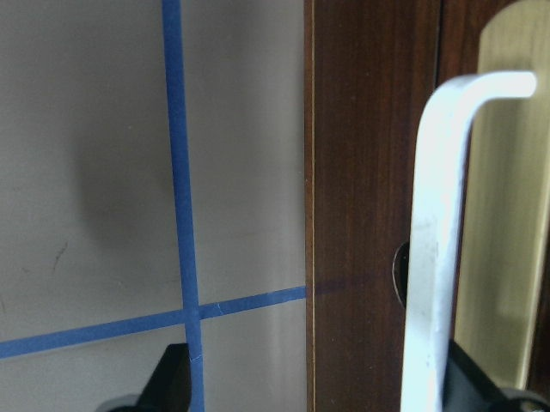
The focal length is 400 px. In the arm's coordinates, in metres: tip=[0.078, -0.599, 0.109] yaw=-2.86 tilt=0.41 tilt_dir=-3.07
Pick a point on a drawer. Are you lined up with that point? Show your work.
Drawer: pixel (361, 172)
Where the gripper would land: (230, 266)
Error right in the picture ≈ 0.055 m
Error up in the picture ≈ 0.064 m
Picture right, in the arm's axes = (cos(yaw), sin(yaw)) = (cos(-2.86), sin(-2.86)) = (-0.961, -0.278)
Picture up, in the arm's axes = (-sin(yaw), cos(yaw)) = (0.278, -0.961)
Move = error right × picture right + error up × picture up = 0.055 × (-0.961, -0.278) + 0.064 × (0.278, -0.961) = (-0.035, -0.077) m
Goal = tip + move = (0.078, -0.599) + (-0.035, -0.077) = (0.043, -0.676) m
Length of the move = √((-0.035)² + (-0.077)²) = 0.085 m
Lined up (within 0.02 m)? 0.085 ≥ 0.02, so no
